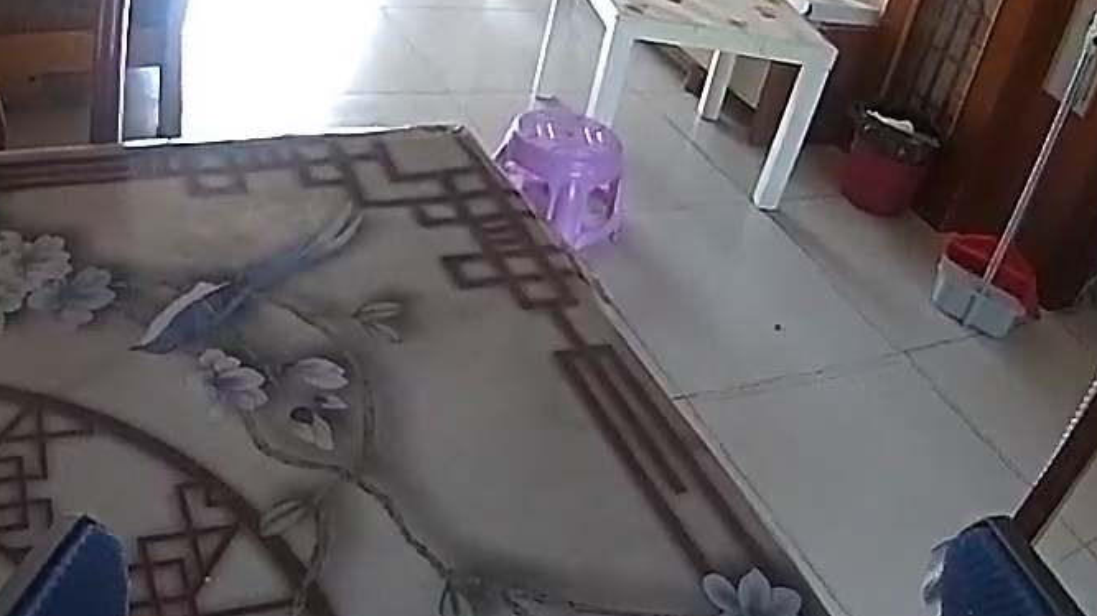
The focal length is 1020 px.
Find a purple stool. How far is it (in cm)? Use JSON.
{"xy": [557, 154], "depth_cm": 200.2}
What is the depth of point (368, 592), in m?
0.44
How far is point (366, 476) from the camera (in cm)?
50.1
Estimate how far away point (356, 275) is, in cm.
63.9
